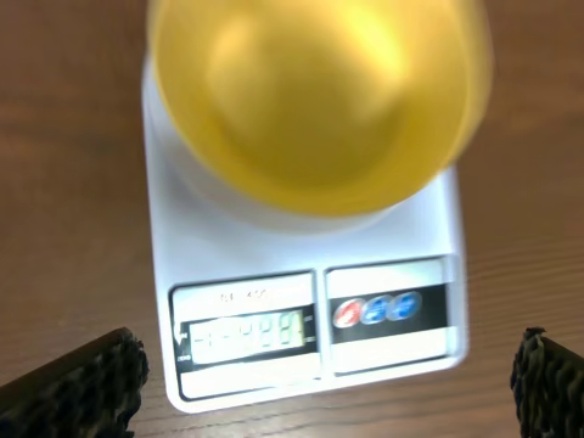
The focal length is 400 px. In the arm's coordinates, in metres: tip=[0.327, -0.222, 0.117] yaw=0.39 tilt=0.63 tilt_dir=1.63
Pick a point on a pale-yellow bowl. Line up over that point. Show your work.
Pale-yellow bowl: pixel (324, 91)
Going straight down, the gripper lands at: (283, 316)
Error right in the image ≈ 0.012 m
Error up in the image ≈ 0.102 m
Image right, in the arm's axes = (cos(yaw), sin(yaw)) = (cos(0.39), sin(0.39)) = (0.925, 0.380)
Image up, in the arm's axes = (-sin(yaw), cos(yaw)) = (-0.380, 0.925)
Move = error right × image right + error up × image up = 0.012 × (0.925, 0.380) + 0.102 × (-0.380, 0.925) = (-0.028, 0.099) m
Goal = tip + move = (0.327, -0.222) + (-0.028, 0.099) = (0.299, -0.123) m
Length of the move = √((-0.028)² + 0.099²) = 0.103 m
Lined up already (within 0.02 m)? 0.103 ≥ 0.02, so no
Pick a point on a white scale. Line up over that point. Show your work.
White scale: pixel (313, 304)
Going straight down, the gripper lands at: (283, 316)
Error right in the image ≈ 0.014 m
Error up in the image ≈ 0.006 m
Image right, in the arm's axes = (cos(yaw), sin(yaw)) = (cos(0.39), sin(0.39)) = (0.925, 0.380)
Image up, in the arm's axes = (-sin(yaw), cos(yaw)) = (-0.380, 0.925)
Move = error right × image right + error up × image up = 0.014 × (0.925, 0.380) + 0.006 × (-0.380, 0.925) = (0.011, 0.011) m
Goal = tip + move = (0.327, -0.222) + (0.011, 0.011) = (0.338, -0.211) m
Length of the move = √(0.011² + 0.011²) = 0.016 m
Lined up already (within 0.02 m)? 0.016 < 0.02, so yes
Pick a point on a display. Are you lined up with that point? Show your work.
Display: pixel (229, 338)
Going straight down, the gripper lands at: (283, 316)
Error right in the image ≈ -0.026 m
Error up in the image ≈ -0.010 m
Image right, in the arm's axes = (cos(yaw), sin(yaw)) = (cos(0.39), sin(0.39)) = (0.925, 0.380)
Image up, in the arm's axes = (-sin(yaw), cos(yaw)) = (-0.380, 0.925)
Move = error right × image right + error up × image up = -0.026 × (0.925, 0.380) + (-0.010) × (-0.380, 0.925) = (-0.020, -0.019) m
Goal = tip + move = (0.327, -0.222) + (-0.020, -0.019) = (0.307, -0.241) m
Length of the move = √((-0.020)² + (-0.019)²) = 0.028 m
Lined up (within 0.02 m)? 0.028 ≥ 0.02, so no
